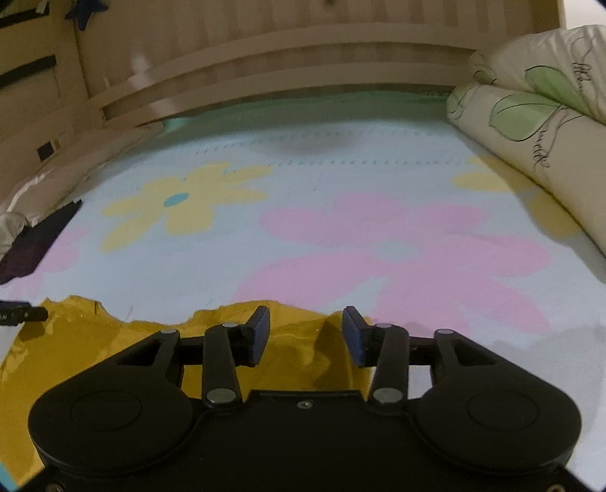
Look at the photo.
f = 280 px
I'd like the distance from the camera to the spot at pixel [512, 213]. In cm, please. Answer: 27.5 centimetres
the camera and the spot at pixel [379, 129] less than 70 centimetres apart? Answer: yes
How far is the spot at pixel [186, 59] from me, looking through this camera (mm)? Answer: 765 millimetres
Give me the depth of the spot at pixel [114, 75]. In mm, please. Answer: 816 millimetres
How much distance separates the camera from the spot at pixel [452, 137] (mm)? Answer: 478 millimetres
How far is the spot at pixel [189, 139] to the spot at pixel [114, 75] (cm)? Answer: 65.6 centimetres
